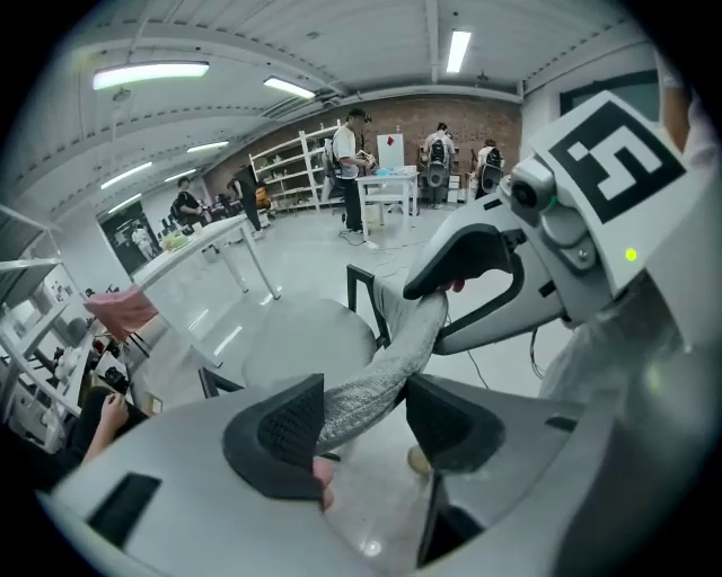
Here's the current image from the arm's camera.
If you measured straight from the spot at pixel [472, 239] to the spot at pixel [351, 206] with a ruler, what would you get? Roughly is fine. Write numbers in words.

two hundred forty-four centimetres

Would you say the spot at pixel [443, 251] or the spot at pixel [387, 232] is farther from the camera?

the spot at pixel [387, 232]

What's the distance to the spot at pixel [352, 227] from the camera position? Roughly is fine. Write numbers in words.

two hundred fifty-two centimetres

